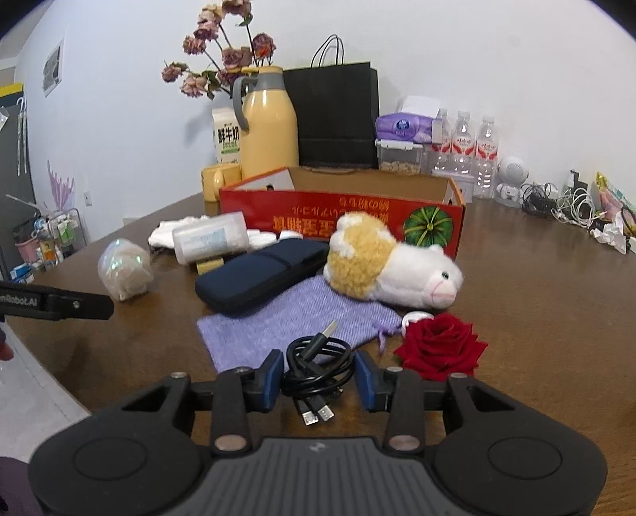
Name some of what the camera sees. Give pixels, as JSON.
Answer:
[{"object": "black cable", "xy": [318, 366]}]

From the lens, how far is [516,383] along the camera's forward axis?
0.17m

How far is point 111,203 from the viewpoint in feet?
4.01

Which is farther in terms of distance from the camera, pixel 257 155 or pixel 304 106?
pixel 304 106

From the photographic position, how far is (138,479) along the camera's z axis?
38 mm

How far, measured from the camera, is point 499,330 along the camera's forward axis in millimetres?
218

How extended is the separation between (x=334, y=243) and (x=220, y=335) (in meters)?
0.12

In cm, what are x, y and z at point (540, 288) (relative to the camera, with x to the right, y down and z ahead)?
(25.8, 0.2, 27.4)

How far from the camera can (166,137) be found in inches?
36.90

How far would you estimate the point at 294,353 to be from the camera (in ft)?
0.46

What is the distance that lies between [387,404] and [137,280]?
27.5 cm

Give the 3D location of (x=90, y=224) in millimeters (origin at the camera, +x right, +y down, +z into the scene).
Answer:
(-1415, -382, 1389)

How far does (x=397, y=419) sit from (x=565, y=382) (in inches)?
7.70

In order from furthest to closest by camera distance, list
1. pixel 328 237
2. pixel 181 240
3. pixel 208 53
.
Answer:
1. pixel 208 53
2. pixel 328 237
3. pixel 181 240

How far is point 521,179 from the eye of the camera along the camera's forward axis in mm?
580

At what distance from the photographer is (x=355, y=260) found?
228mm

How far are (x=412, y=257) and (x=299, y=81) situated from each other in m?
0.65

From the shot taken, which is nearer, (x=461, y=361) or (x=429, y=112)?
(x=461, y=361)
